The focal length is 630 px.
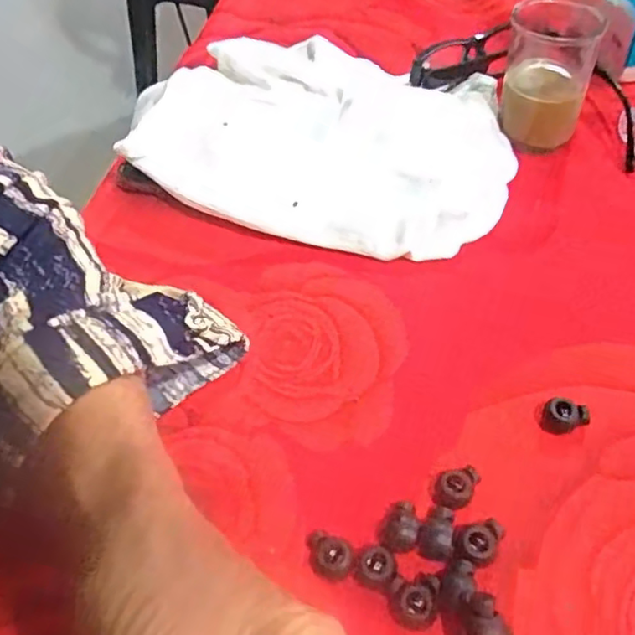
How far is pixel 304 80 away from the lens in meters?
0.416

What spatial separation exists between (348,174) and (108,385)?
0.176m

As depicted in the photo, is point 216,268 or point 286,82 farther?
point 286,82

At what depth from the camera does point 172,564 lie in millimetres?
191

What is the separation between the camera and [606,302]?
30.8cm

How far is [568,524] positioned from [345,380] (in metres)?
0.114

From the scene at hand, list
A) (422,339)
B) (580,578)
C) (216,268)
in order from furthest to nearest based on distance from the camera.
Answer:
1. (216,268)
2. (422,339)
3. (580,578)

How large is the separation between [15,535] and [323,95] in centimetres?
29.9

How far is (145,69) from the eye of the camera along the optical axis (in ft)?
3.640

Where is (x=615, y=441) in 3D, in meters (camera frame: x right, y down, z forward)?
(0.130, 0.054, 0.266)

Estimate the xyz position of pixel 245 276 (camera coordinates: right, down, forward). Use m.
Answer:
(-0.038, -0.023, 0.344)

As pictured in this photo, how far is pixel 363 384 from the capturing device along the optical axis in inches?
11.69

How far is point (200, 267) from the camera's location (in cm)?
34.9

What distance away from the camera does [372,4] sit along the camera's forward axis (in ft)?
1.708

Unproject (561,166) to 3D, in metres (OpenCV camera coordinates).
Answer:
(0.154, -0.096, 0.379)

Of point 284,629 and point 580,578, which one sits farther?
point 580,578

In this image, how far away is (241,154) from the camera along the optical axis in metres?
0.373

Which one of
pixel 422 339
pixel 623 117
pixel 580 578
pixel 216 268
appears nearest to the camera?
pixel 580 578

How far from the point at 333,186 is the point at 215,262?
78 millimetres

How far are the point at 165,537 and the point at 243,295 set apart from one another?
0.521 ft

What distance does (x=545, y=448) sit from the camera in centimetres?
26.8

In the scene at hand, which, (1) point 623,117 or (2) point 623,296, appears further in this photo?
(1) point 623,117

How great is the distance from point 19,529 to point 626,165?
374 mm
